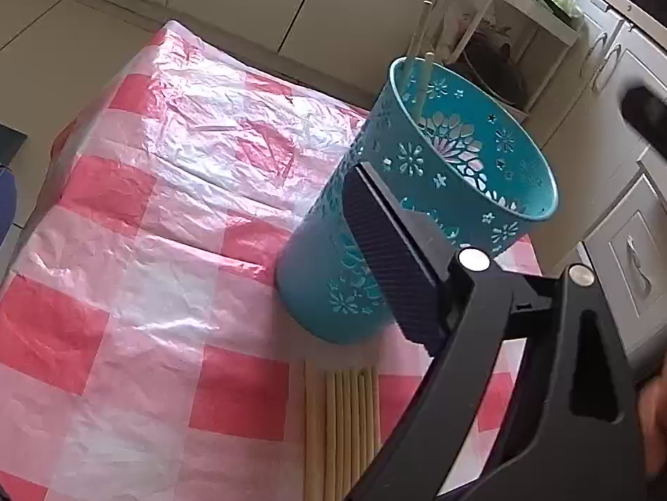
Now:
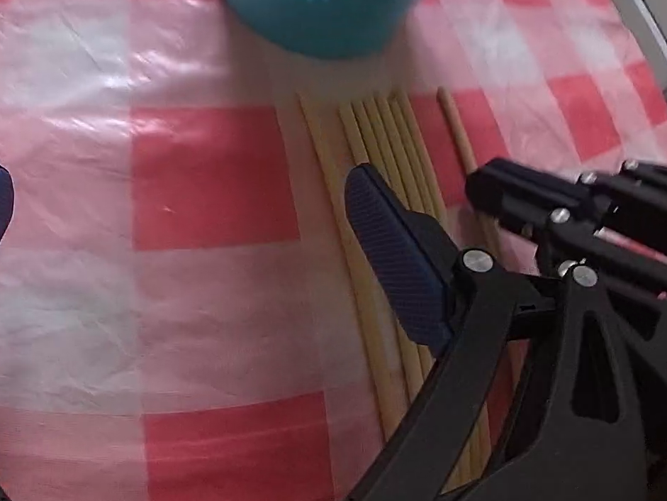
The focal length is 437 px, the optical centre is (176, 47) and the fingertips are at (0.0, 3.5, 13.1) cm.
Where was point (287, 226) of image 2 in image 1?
[277, 433]
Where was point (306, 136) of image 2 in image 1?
[302, 387]
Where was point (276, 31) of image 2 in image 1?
[302, 317]
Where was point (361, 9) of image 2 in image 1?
[361, 321]
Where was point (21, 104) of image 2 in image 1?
[135, 320]
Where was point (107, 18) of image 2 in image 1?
[201, 278]
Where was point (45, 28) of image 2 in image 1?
[158, 271]
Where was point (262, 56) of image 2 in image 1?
[290, 330]
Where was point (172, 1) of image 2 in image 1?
[244, 279]
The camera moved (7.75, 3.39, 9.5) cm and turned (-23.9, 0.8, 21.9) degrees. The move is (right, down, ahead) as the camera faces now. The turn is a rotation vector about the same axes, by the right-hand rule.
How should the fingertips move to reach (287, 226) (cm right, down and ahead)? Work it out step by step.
In image 1: (277, 433)
Lens distortion: too large to triangulate
Estimated depth ≈ 14.5 cm
Right of the camera ≈ 4.0 cm
Down from the camera ≈ 6.5 cm
From the fingertips = (right, down, depth) - fingertips = (4.0, 6.5, 14.5) - (0.0, 3.5, 13.1) = (4.0, 3.0, 1.4) cm
Is that point where the fingertips would close? no
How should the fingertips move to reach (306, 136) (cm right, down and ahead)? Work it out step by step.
In image 1: (302, 387)
Lens distortion: too large to triangulate
Estimated depth ≈ 16.9 cm
Right of the camera ≈ 5.3 cm
Down from the camera ≈ 3.6 cm
From the fingertips = (right, down, depth) - fingertips = (5.3, 3.6, 16.9) - (0.0, 3.5, 13.1) = (5.3, 0.1, 3.8) cm
Is that point where the fingertips would close? no
